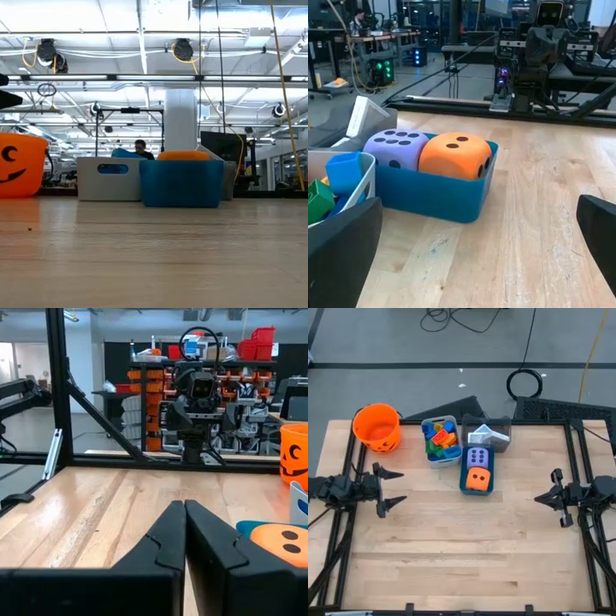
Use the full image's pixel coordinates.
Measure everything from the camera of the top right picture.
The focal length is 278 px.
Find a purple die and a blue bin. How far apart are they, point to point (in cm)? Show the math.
Purple die: pixel (394, 150), depth ≈ 36.1 cm
Blue bin: pixel (432, 192), depth ≈ 33.9 cm
Difference across the image ≈ 7.4 cm
Depth difference = 36.1 − 33.9 = 2.2 cm
Straight-line distance = √(difference across the image² + depth difference²) = √(7.4² + 2.2²) = 7.7 cm
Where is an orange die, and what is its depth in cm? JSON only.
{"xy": [454, 156], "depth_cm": 34.7}
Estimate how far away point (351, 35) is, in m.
4.139
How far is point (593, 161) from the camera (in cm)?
51.4
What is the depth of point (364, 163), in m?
0.340
